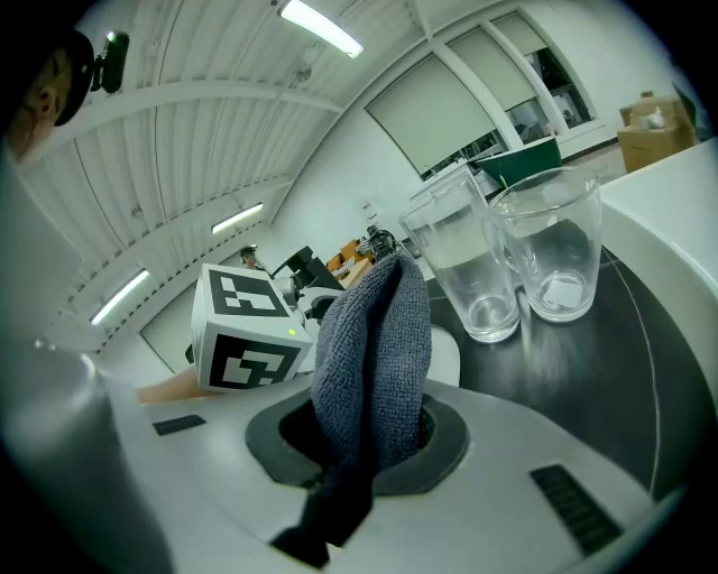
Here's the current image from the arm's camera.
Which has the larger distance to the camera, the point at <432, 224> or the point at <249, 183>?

the point at <249, 183>

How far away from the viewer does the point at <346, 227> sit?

about 12 feet

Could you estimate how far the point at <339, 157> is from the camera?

about 9 feet

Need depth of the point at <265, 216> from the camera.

about 14 feet

